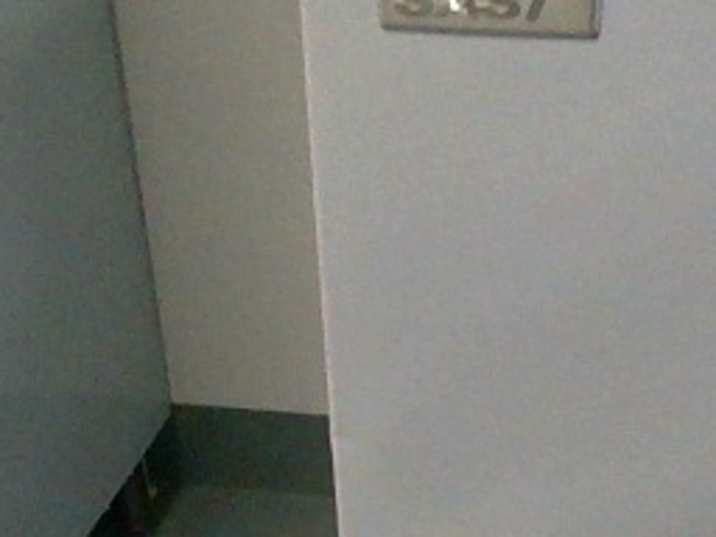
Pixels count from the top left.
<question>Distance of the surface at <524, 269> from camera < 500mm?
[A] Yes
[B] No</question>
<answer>A</answer>
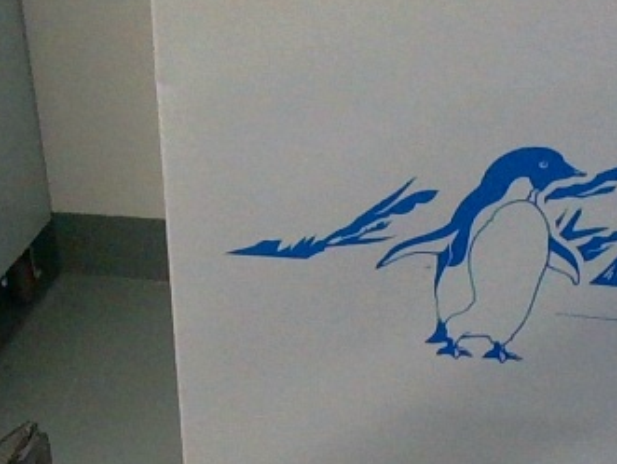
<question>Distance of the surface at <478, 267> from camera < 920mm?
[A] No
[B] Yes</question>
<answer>B</answer>
